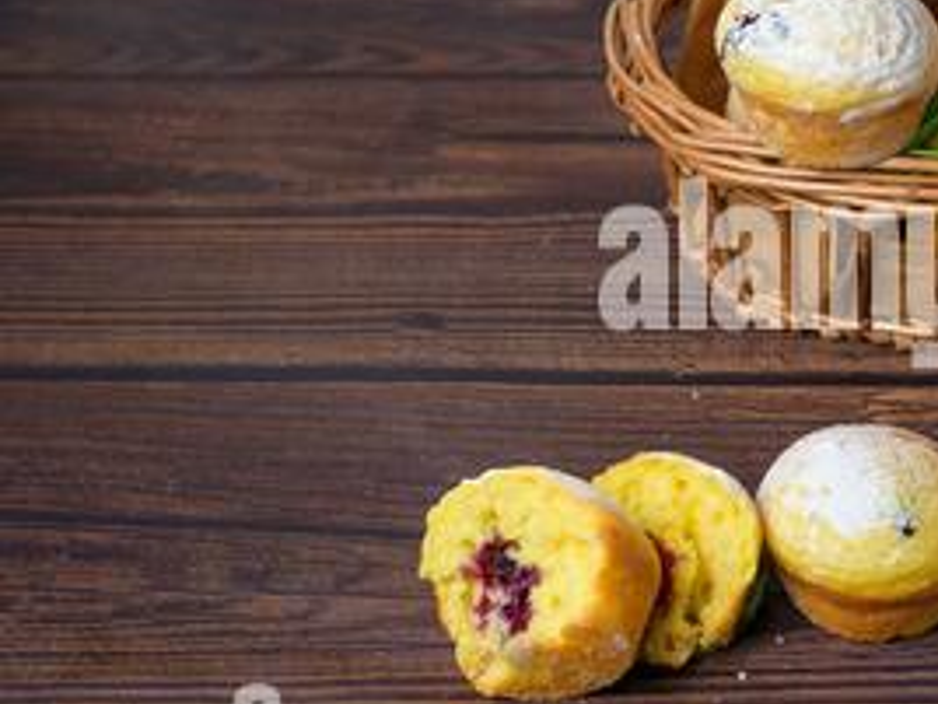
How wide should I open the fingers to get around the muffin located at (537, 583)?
2.7 inches.
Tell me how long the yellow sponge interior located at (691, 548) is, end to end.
2.2 inches.
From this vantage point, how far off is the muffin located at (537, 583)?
34.5 inches.
